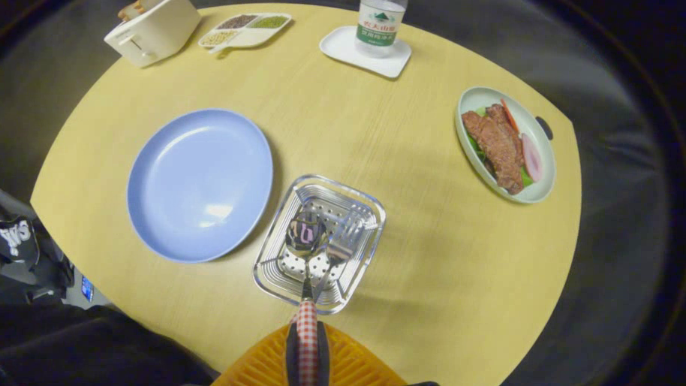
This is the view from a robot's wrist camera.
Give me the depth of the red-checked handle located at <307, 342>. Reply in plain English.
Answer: In camera coordinates, the red-checked handle located at <307, 342> has a depth of 10 centimetres.
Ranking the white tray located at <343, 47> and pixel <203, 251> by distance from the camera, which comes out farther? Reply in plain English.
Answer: Of the white tray located at <343, 47> and pixel <203, 251>, the one sitting further away is the white tray located at <343, 47>.
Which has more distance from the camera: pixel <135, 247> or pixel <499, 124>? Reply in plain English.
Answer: In this photo, of pixel <499, 124> and pixel <135, 247>, the more distant one is pixel <499, 124>.
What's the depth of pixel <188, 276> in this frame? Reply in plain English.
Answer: From the lens, pixel <188, 276> is about 23 centimetres away.
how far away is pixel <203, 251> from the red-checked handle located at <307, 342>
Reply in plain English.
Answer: The segment joining the red-checked handle located at <307, 342> and pixel <203, 251> has a length of 19 centimetres.
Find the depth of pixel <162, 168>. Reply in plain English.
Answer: In this image, the depth of pixel <162, 168> is roughly 26 centimetres.
